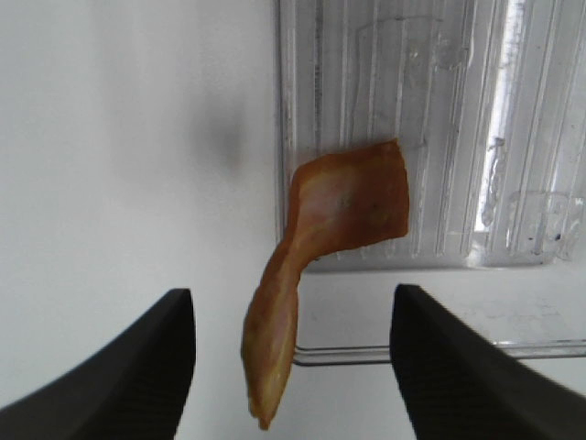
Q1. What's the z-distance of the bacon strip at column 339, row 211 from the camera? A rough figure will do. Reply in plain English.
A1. The bacon strip at column 339, row 211 appears at a camera distance of 0.19 metres.

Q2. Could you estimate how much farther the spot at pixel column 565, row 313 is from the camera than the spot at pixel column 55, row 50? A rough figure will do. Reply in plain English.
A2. Along the optical axis, the spot at pixel column 565, row 313 is offset behind the spot at pixel column 55, row 50 by 0.05 metres.

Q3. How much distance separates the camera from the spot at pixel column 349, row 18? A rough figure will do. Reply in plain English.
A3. The range from the camera to the spot at pixel column 349, row 18 is 0.17 metres.

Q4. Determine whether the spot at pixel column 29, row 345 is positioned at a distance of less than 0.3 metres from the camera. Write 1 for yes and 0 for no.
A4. 1

